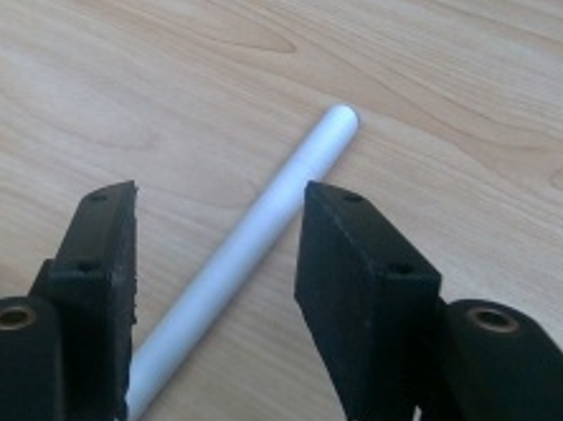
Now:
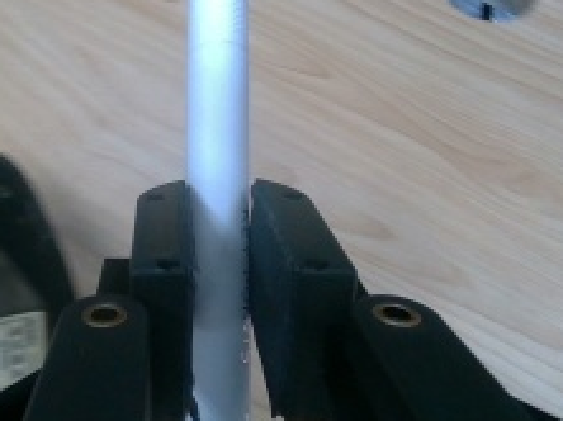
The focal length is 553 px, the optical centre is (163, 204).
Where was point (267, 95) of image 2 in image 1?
[215, 82]
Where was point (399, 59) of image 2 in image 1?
[385, 20]
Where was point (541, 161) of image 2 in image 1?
out of view
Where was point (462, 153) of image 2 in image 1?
[484, 140]
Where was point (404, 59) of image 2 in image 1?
[391, 20]
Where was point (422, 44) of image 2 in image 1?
out of view
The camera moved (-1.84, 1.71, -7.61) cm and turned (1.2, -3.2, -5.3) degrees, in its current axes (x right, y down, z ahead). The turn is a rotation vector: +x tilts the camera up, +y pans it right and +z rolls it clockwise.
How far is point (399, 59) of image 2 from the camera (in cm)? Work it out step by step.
Match in image 1: (385, 20)
Lens distortion: small
Corrected for the turn = (385, 20) rotated by (-1.2, 3.2, 5.3) degrees = (436, 51)
Shift in x = 436 − 399 = 37 px
Pixels from centre = 436 − 163 = 273 px
Depth = (focal length × move right − pixels from centre × move ahead) / shift = (553 × (-1.84) − 273 × (-7.61)) / 37 = (-1017.52 − (-2077.53)) / 37 = 1060.01 / 37 = 28.6 cm
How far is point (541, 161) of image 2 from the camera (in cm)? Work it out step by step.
Match in image 1: out of view, so can't triangulate
Estimated depth ≈ 25.8 cm
